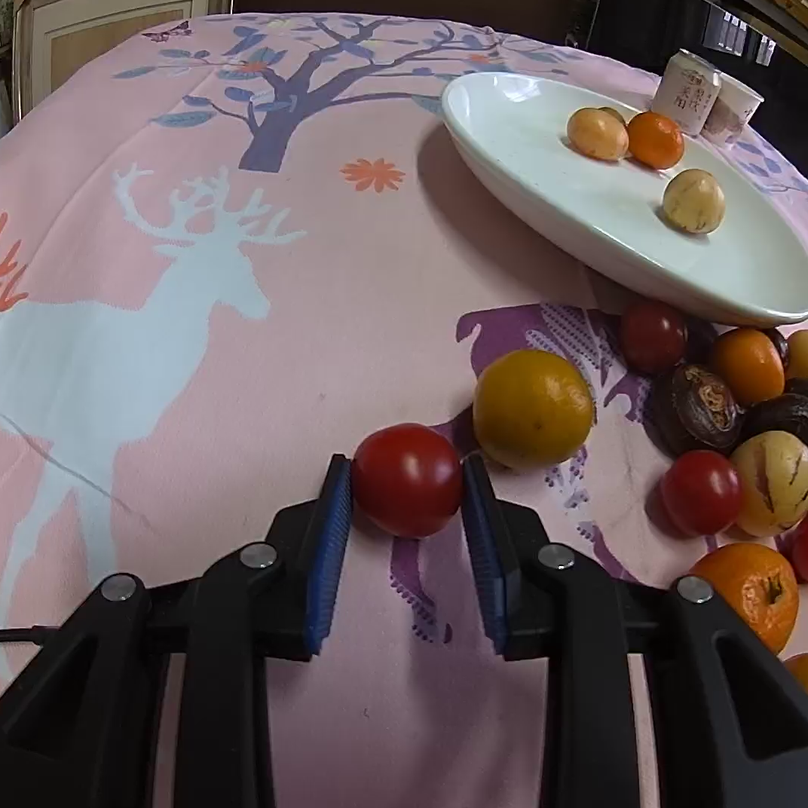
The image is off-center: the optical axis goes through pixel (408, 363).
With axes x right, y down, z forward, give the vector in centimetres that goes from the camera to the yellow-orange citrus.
[3.6, 1.4, 12.4]
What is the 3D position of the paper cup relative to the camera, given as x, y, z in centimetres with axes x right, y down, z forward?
[38.0, -27.9, 36.9]
